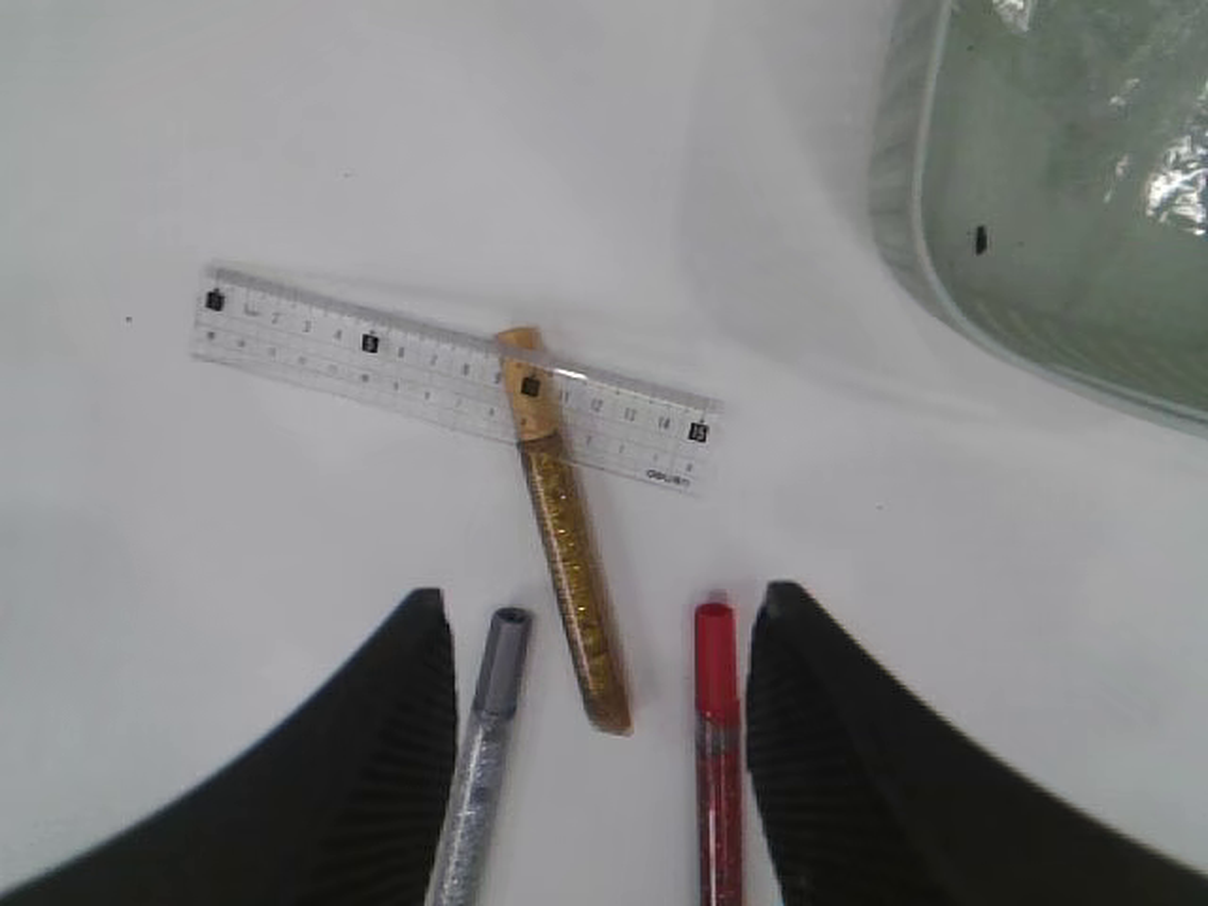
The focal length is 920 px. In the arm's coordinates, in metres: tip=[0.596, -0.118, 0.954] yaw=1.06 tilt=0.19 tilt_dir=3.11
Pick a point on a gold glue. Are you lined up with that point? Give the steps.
Gold glue: at (569, 548)
Going straight down, the gripper lands at: (635, 365)
Gap right in the picture ≈ -0.019 m
Gap up in the picture ≈ -0.053 m
Picture right, in the arm's axes = (cos(yaw), sin(yaw)) = (cos(1.06), sin(1.06)) = (0.489, 0.872)
Picture up, in the arm's axes = (-sin(yaw), cos(yaw)) = (-0.872, 0.489)
Move = gap right * picture right + gap up * picture up = -0.019 * (0.489, 0.872) + (-0.053) * (-0.872, 0.489) = (0.037, -0.042) m
Goal = tip + move = (0.596, -0.118) + (0.037, -0.042) = (0.633, -0.160) m
Length of the move = sqrt(0.037^2 + (-0.042)^2) = 0.056 m
Lined up (within 0.02 m)? 0.056 >= 0.02, so no
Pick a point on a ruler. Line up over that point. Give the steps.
Ruler: at (455, 378)
Going straight down, the gripper lands at: (635, 365)
Gap right in the picture ≈ -0.054 m
Gap up in the picture ≈ -0.004 m
Picture right, in the arm's axes = (cos(yaw), sin(yaw)) = (cos(1.06), sin(1.06)) = (0.489, 0.872)
Picture up, in the arm's axes = (-sin(yaw), cos(yaw)) = (-0.872, 0.489)
Move = gap right * picture right + gap up * picture up = -0.054 * (0.489, 0.872) + (-0.004) * (-0.872, 0.489) = (-0.023, -0.049) m
Goal = tip + move = (0.596, -0.118) + (-0.023, -0.049) = (0.573, -0.167) m
Length of the move = sqrt((-0.023)^2 + (-0.049)^2) = 0.054 m
Lined up already (within 0.02 m)? 0.054 >= 0.02, so no
